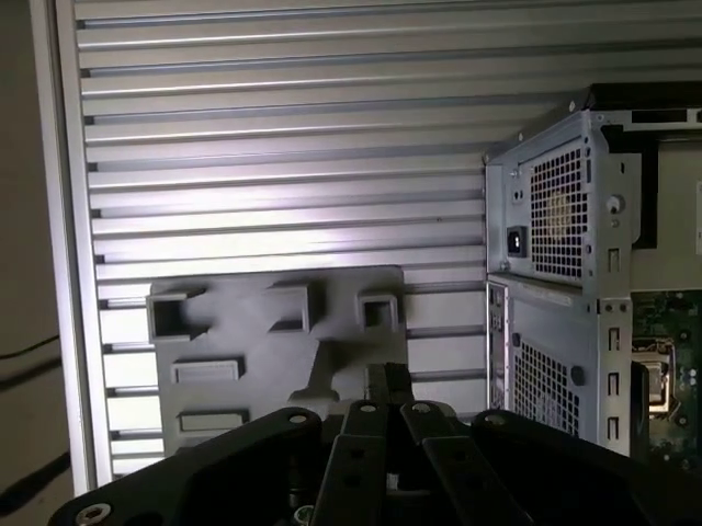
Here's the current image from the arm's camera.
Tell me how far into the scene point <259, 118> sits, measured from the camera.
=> Looks like 0.365 m.
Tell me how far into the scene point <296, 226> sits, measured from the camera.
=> Looks like 0.372 m.
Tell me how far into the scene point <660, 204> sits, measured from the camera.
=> Looks like 0.218 m.
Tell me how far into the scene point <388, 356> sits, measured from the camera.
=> Looks like 0.374 m.
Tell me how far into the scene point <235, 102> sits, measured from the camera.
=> Looks like 0.364 m.
